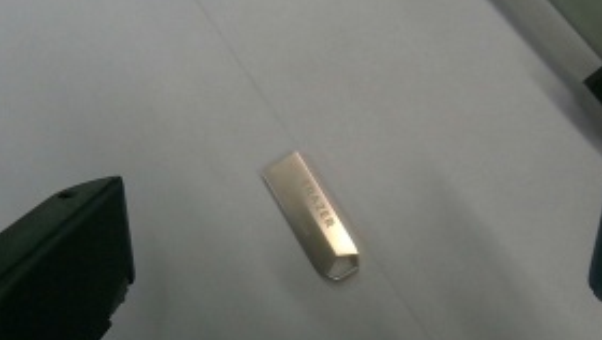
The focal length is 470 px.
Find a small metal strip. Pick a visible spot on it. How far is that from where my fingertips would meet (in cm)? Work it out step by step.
Where the fingertips would meet: at (352, 196), depth ≈ 11.2 cm
Small metal strip: at (310, 214), depth ≈ 13.5 cm
Forward = object depth − fingertip depth = 13.5 − 11.2 = 2.3 cm
Right of the fingertips ≈ -1.0 cm
Down from the fingertips ≈ 0.6 cm
Total distance = √(forward² + right² + down²) = √(2.3² + (-1.0)² + 0.6²) = 2.6 cm
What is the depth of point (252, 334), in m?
0.13
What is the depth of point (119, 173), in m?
0.14
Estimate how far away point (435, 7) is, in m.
0.15
